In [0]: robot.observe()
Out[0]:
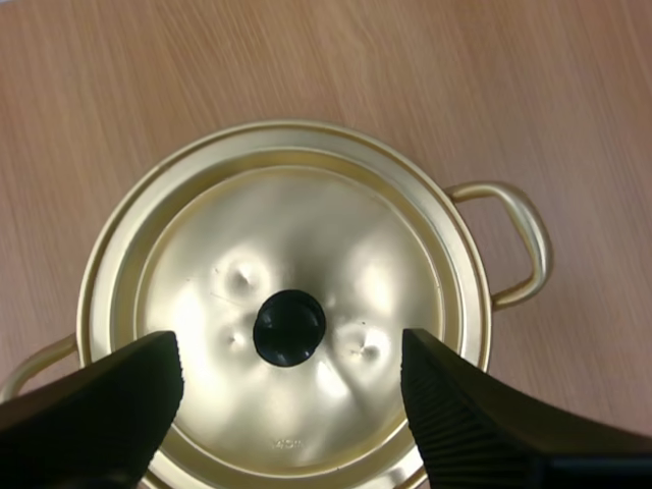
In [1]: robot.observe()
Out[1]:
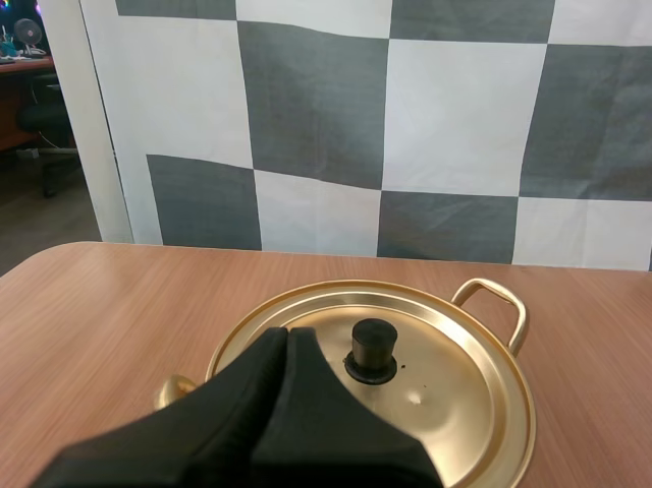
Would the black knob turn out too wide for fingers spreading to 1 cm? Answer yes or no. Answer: yes
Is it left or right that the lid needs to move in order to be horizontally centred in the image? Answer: left
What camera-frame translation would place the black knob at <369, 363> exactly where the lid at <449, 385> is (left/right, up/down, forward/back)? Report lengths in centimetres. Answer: right 4.3 cm, down 1.1 cm, back 0.4 cm
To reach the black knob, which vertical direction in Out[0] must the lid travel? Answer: down
